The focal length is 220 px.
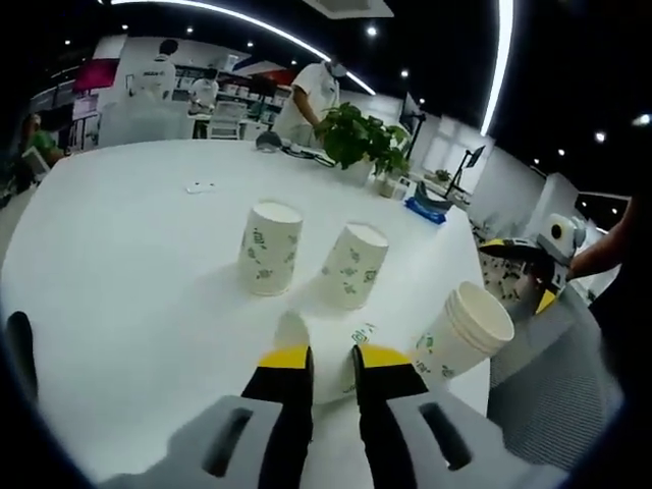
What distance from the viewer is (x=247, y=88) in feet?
13.366

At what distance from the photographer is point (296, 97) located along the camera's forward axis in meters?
1.240

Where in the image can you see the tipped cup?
[351, 340]

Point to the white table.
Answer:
(122, 275)

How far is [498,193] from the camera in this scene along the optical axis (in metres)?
4.057

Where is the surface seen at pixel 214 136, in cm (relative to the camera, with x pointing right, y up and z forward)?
(-155.1, 144.2, 230.3)

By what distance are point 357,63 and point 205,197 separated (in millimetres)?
5537

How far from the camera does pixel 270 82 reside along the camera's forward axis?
314.3 cm

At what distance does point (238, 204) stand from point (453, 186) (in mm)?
3114

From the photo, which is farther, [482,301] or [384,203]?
[384,203]

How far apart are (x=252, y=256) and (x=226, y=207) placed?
199mm

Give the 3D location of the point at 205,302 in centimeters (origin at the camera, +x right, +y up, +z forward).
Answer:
(-12.4, -5.7, 18.1)

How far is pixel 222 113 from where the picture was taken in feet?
7.306

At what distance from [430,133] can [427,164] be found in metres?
0.919

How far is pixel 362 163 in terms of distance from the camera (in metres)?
0.782

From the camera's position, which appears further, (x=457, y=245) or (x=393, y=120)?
(x=393, y=120)

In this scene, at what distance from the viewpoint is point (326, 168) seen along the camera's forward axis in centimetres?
92.7

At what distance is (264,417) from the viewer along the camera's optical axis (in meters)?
0.048

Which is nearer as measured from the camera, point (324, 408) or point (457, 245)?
point (324, 408)
